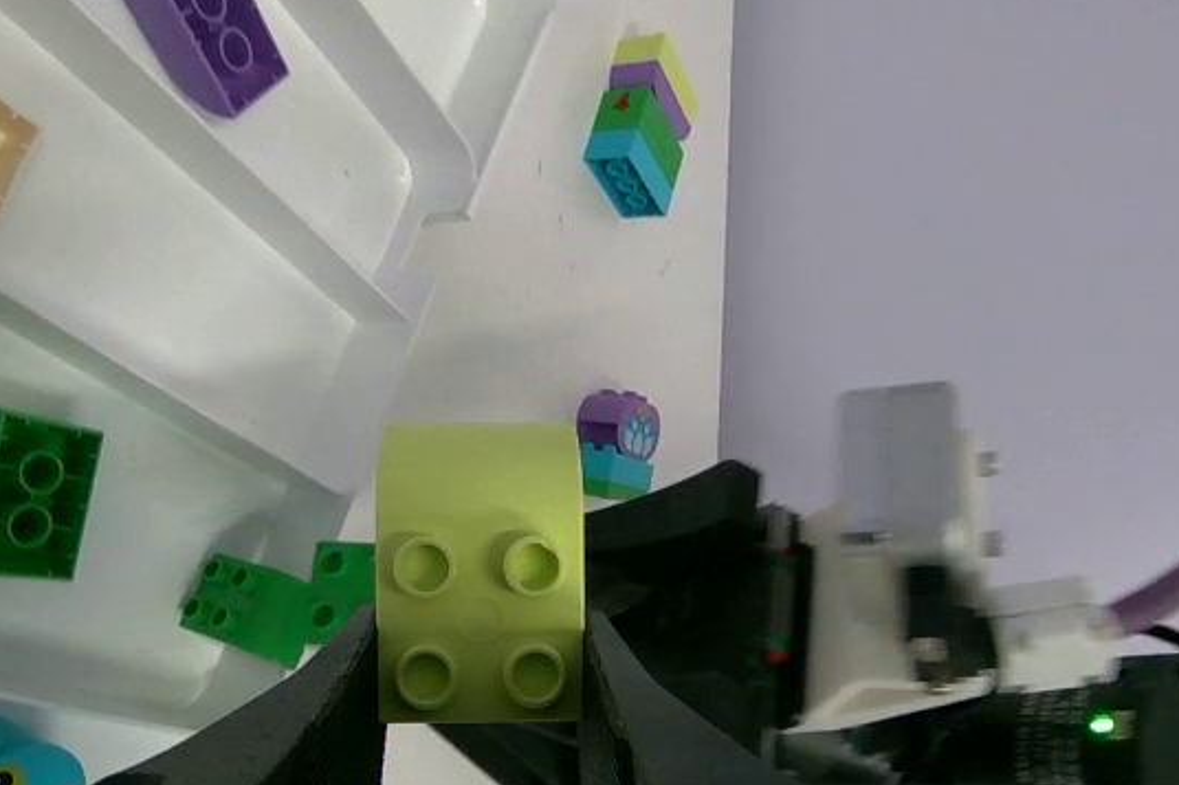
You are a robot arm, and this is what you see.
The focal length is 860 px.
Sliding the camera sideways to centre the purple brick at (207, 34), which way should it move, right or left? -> left
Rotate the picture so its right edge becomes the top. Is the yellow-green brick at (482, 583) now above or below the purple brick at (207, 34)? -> above
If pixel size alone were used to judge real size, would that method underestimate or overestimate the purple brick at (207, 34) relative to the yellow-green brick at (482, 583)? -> underestimate
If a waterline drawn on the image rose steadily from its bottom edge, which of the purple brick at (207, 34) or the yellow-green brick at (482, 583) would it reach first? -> the yellow-green brick
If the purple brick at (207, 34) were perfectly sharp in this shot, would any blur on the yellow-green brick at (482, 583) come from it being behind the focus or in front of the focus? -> in front of the focus
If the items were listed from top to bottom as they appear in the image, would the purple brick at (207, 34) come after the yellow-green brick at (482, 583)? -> no
